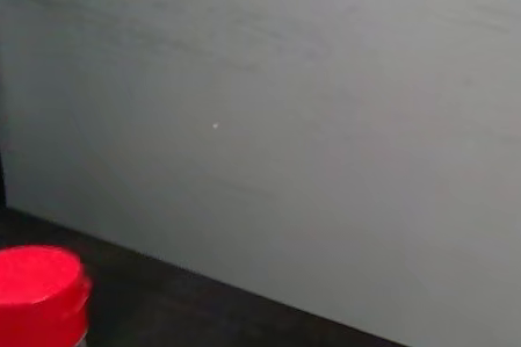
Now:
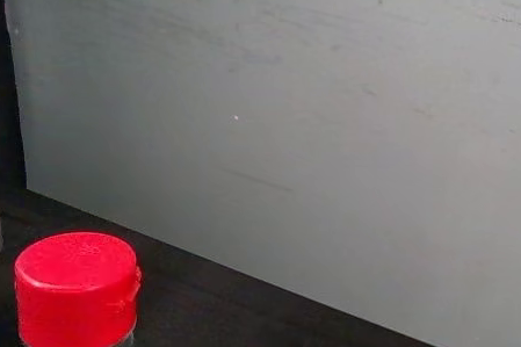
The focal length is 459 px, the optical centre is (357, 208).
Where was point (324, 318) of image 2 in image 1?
[301, 322]
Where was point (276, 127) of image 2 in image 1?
[255, 134]
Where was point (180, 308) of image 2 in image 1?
[157, 317]
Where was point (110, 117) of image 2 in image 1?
[89, 129]
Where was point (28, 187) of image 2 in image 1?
[7, 202]
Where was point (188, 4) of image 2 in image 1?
[163, 14]
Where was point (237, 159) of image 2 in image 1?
[217, 167]
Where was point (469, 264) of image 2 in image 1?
[451, 263]
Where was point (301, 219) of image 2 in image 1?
[283, 225]
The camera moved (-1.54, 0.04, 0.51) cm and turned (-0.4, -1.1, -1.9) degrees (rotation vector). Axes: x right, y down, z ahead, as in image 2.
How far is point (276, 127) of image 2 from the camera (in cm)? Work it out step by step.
In image 1: (255, 134)
Lens distortion: small
Without the rotation = (255, 134) rotated by (0.4, 1.1, 1.9) degrees = (267, 128)
Parallax in x = 267 - 276 = -9 px, too small to triangulate
Depth ≈ 68.7 cm
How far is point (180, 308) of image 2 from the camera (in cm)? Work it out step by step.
In image 1: (157, 317)
Lens distortion: small
Without the rotation = (157, 317) rotated by (0.4, 1.1, 1.9) degrees = (164, 306)
Parallax in x = 164 - 180 = -16 px
Pixels from centre = 164 - 357 = -193 px
Depth = (focal length × move right - pixels from centre × move ahead) / parallax = (459 × (-1.54) - (-193) × 0.51) / (-16) = (-706.86 - (-98.43)) / (-16) = -608.43 / (-16) = 38.0 cm
